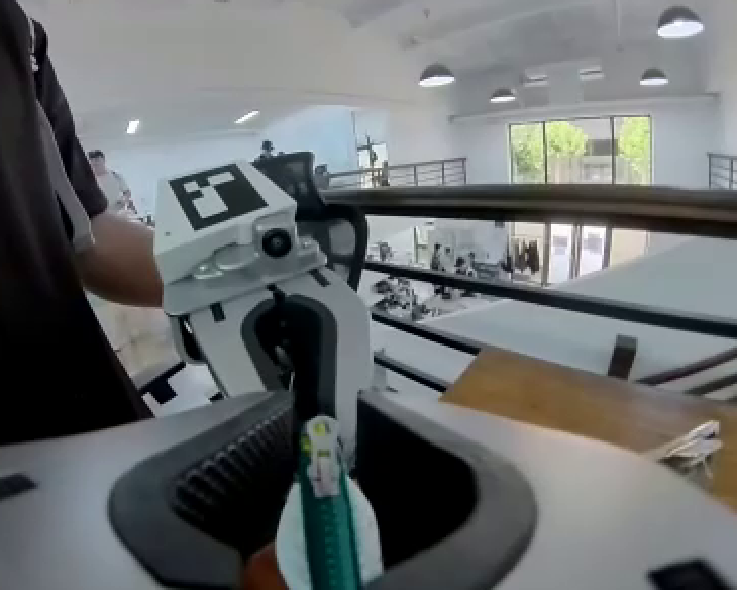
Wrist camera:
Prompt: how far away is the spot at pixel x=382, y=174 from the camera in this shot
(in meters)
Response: 5.631 meters

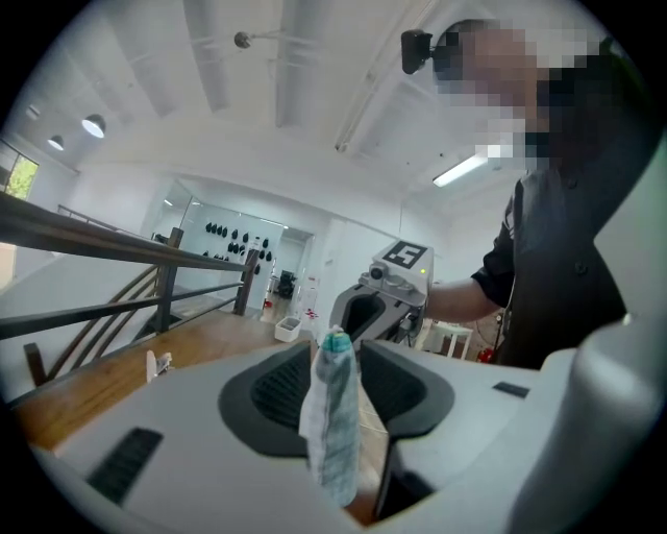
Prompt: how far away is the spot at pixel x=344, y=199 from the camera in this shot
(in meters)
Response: 2.494 meters

